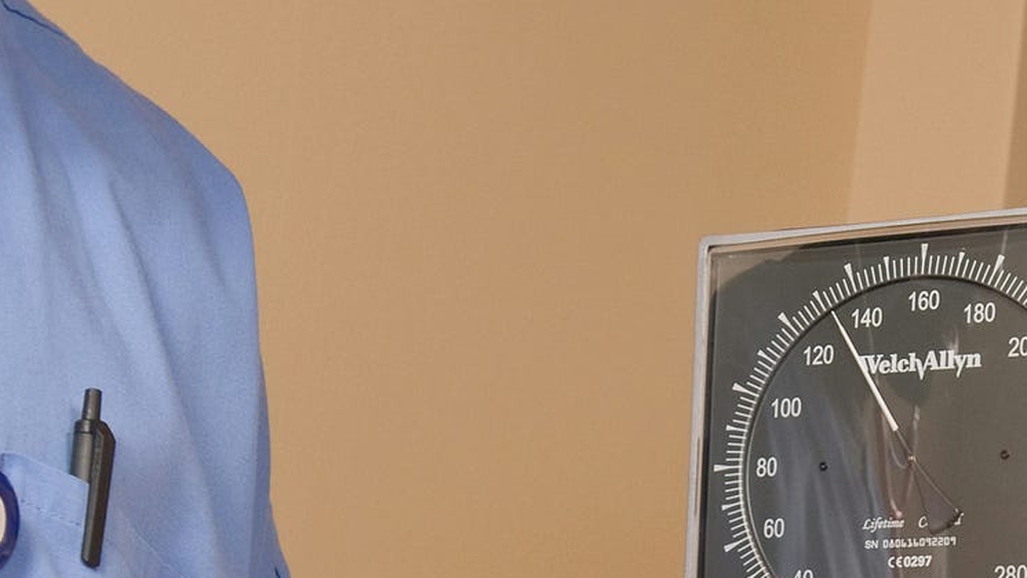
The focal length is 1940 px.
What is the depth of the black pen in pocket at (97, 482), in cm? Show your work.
Opposite edges: (99, 388), (84, 565)
Actual size ≈ 7.8 cm
Size in pixels = √((99 - 84)² + (565 - 388)²) = 178 px
Depth = focal length × actual size / size in pixels = 1940 × 7.8 / 178 = 85.0 cm
